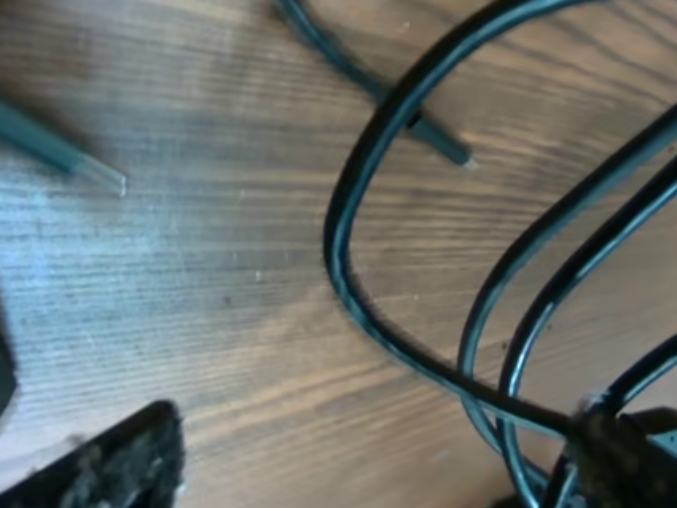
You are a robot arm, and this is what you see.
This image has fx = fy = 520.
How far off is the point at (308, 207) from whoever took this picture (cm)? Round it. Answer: 13 cm
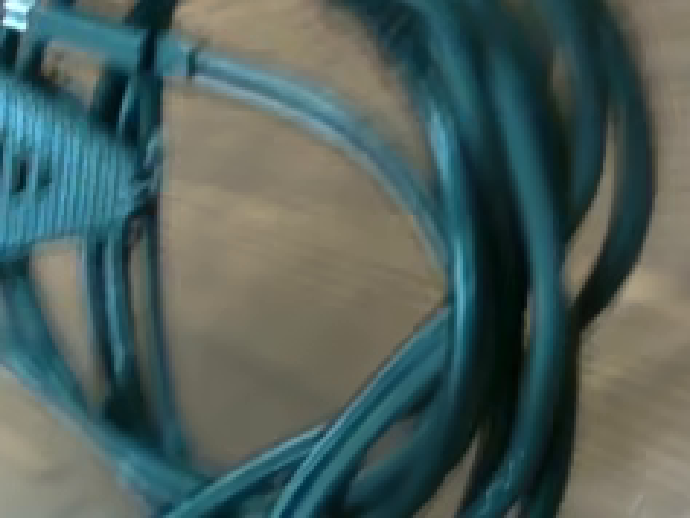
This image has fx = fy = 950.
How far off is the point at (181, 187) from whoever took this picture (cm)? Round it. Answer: 51 cm
